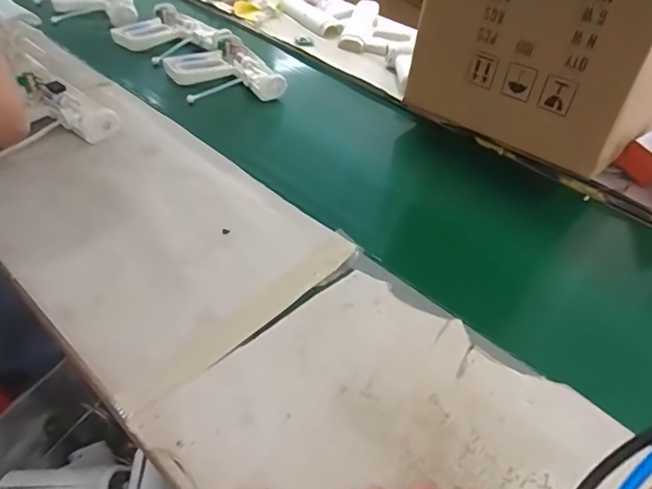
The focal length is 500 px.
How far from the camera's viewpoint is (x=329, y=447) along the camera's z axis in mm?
485

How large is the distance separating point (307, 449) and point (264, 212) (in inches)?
13.51

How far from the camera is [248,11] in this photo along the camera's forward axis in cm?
131.6

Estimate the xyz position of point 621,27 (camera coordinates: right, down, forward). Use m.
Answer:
(0.400, -0.295, 0.668)

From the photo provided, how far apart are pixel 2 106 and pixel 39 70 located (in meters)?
0.454

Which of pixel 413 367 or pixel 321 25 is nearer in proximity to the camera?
pixel 413 367

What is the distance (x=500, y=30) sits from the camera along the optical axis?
2.523 ft

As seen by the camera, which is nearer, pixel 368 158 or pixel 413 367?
pixel 413 367

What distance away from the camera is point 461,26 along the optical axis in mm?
802

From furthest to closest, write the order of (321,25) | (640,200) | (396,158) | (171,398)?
(321,25), (396,158), (640,200), (171,398)

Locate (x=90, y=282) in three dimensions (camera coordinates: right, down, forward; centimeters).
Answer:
(-27.7, 4.5, 60.1)

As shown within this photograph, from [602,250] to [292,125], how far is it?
2.086 feet

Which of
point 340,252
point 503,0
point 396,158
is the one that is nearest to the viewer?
point 340,252

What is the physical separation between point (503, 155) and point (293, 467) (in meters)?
0.680

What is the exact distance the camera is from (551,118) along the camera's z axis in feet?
2.529

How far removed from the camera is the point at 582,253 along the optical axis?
36.70 inches

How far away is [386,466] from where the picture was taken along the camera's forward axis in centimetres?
47.5

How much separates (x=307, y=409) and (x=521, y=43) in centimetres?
61.7

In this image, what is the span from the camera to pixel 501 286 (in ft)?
3.218

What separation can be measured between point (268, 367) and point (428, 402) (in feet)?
0.572

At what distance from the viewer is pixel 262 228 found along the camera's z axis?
69.9cm

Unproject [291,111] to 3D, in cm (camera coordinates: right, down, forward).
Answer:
(-6.9, -26.7, 100.9)

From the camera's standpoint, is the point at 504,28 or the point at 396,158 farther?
the point at 396,158
